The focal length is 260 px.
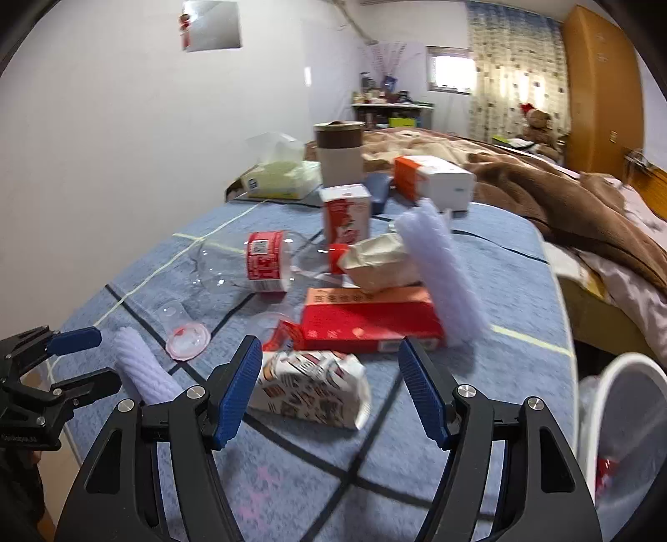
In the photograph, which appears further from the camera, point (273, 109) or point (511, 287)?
point (273, 109)

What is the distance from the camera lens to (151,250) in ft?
1.174

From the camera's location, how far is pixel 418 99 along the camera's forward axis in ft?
6.721

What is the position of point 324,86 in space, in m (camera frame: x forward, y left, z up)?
(1.714, 0.016, 1.585)

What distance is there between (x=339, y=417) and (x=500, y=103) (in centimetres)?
273.4

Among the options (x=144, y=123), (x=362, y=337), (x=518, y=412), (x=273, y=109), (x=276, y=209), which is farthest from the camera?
(x=273, y=109)

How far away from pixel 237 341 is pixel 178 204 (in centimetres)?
126.6

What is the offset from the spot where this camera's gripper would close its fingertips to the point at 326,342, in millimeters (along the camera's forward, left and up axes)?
(55, 1, -11)

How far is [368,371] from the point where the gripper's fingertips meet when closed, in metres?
0.064

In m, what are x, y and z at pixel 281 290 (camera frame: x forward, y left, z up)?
(0.240, 0.043, -0.012)

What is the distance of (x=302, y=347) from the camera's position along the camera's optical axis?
18.1cm

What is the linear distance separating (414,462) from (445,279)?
123mm

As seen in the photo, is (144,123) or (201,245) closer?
(201,245)

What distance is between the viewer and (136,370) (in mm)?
147

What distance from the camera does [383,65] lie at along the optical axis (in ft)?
6.402

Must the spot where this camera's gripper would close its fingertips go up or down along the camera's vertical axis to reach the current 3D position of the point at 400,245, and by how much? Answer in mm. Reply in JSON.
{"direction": "up", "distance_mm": 62}

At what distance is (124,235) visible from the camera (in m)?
0.943

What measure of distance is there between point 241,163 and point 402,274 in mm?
1511

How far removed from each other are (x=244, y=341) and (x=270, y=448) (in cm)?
8.4

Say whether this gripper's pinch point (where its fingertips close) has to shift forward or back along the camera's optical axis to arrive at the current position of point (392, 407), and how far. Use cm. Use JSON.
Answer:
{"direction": "forward", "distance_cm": 2.3}

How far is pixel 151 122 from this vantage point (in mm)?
846

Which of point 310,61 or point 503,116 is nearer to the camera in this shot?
point 310,61

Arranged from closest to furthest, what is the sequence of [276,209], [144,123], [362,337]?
[362,337]
[276,209]
[144,123]

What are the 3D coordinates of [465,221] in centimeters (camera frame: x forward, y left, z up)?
(34.8, -21.3, 8.6)

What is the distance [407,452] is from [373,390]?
0.168ft

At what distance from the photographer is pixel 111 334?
0.697 feet

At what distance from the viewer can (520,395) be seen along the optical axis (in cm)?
13.5
